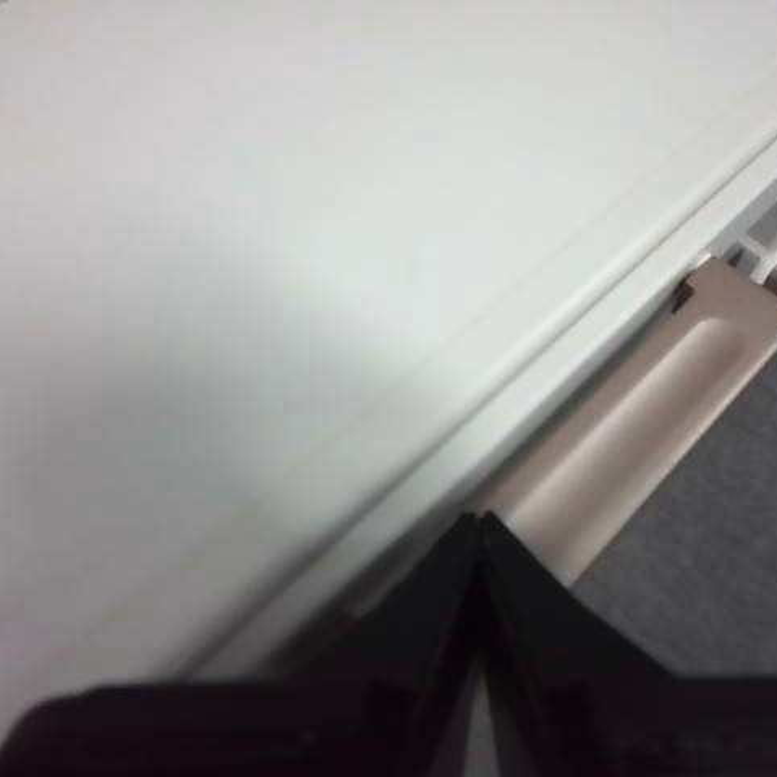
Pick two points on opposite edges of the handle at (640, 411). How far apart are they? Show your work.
Actual size ~ 2.1 cm
Edges: (606, 381), (686, 452)
Size in the image = sqrt((686 - 606)**2 + (452 - 381)**2) = 107 px
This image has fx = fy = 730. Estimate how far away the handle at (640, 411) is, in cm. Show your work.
Distance from the camera = focal length * actual size / size in the image = 730 * 2.1 / 107 = 14.3 cm
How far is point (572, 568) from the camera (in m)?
0.132
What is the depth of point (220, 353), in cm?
14.5
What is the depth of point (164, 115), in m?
0.176
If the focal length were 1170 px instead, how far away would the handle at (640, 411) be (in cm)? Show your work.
Distance from the camera = focal length * actual size / size in the image = 1170 * 2.1 / 107 = 23.0 cm
